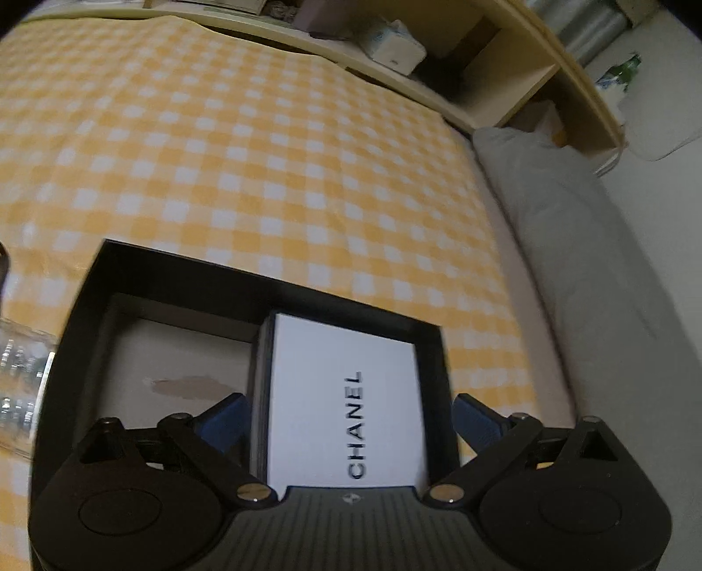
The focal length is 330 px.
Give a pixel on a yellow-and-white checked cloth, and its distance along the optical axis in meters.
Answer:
[246,145], 0.264 meters

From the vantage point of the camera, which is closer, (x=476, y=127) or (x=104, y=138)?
(x=104, y=138)

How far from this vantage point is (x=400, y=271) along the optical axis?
0.961 feet

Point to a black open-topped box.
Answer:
(88,308)

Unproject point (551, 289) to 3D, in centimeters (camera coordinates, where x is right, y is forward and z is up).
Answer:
(28.9, 40.7, 4.5)

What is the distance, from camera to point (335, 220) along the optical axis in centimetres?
27.9

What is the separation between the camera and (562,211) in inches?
16.58

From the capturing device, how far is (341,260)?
10.39 inches

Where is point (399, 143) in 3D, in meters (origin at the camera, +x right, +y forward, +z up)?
(0.066, 0.392, 0.238)

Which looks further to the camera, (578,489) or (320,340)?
(320,340)

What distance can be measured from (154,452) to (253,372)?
0.10 m

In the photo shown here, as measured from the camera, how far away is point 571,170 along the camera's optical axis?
47.3 cm

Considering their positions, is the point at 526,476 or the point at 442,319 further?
the point at 442,319

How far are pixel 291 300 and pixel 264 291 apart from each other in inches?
0.58

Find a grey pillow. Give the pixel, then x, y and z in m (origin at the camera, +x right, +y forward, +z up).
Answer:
(566, 229), at (0.332, 0.409, 0.141)

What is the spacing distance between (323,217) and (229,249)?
91 mm

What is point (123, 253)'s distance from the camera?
0.414 feet

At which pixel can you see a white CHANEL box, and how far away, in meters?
(347,395), 0.162 meters

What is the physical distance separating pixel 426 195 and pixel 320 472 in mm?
338

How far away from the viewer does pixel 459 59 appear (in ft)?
1.93

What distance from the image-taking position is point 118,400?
144mm
